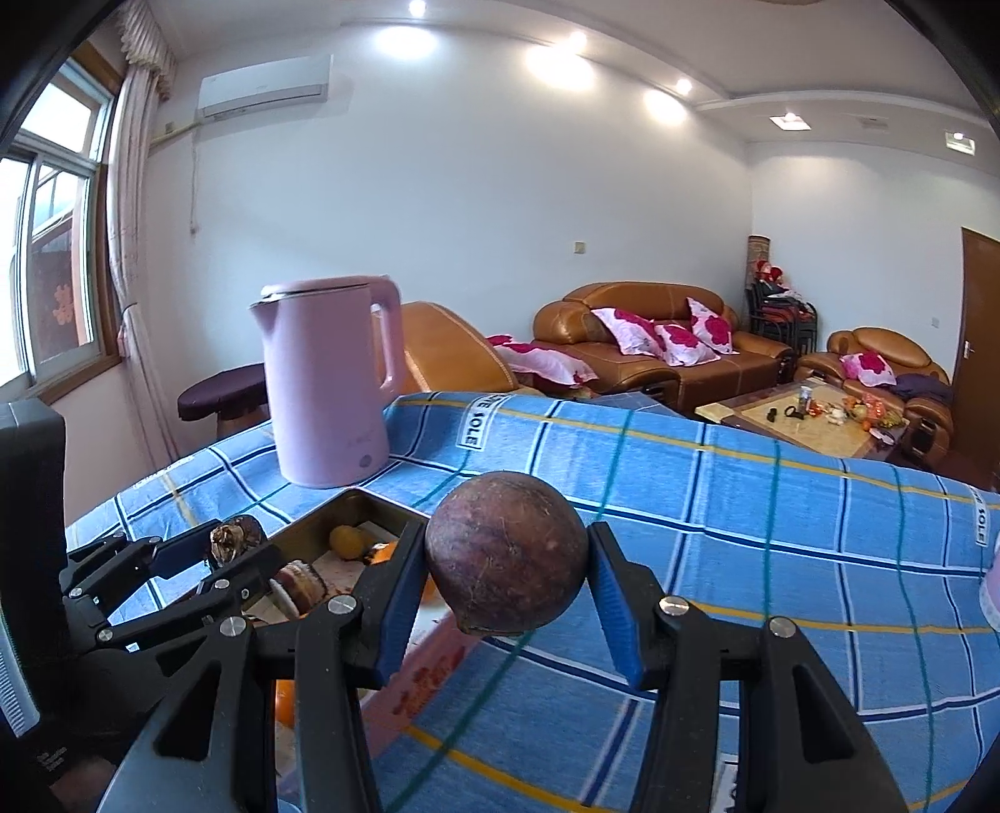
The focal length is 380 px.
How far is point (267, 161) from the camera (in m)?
1.419
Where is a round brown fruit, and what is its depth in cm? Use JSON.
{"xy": [505, 540], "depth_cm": 9.5}
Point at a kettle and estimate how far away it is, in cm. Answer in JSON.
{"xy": [328, 399], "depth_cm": 35.0}
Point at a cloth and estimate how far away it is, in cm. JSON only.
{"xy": [751, 526], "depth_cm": 27.2}
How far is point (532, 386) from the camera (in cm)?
144.0
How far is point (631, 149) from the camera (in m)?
2.328
